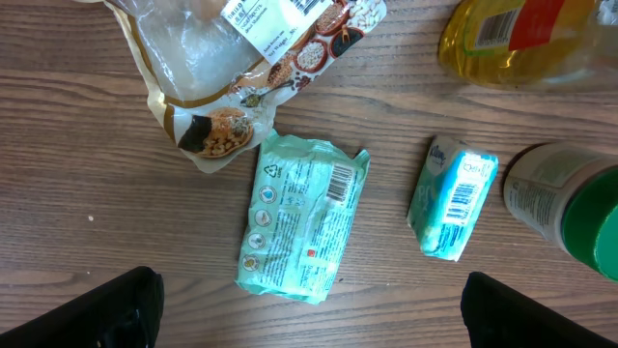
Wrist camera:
Would moving the yellow bottle at column 537, row 44 a bit to the right, as the camera sees it, bring it sideways closer to the green packet at column 310, row 180? Answer: no
To touch the yellow bottle at column 537, row 44 and then the green packet at column 310, row 180, should the gripper travel to the right or left? Answer: left
To make 'the yellow bottle at column 537, row 44 is ___ the camera than the green packet at column 310, row 180' false, which would you put in the blank, closer to or farther from? Answer: farther from
If the items were listed from top to bottom as they appear in the image, would the yellow bottle at column 537, row 44 come after the green packet at column 310, row 180? Answer: no
First claim: the yellow bottle at column 537, row 44 is not nearer the camera than the green packet at column 310, row 180. Second claim: the green packet at column 310, row 180 is not nearer the camera than the yellow bottle at column 537, row 44. Which is accurate, the second claim or the first claim? Answer: the second claim
Taking the top-left corner as the origin, which would have the minimum y pixel coordinate, the green packet at column 310, row 180 or the yellow bottle at column 537, row 44? Answer: the yellow bottle
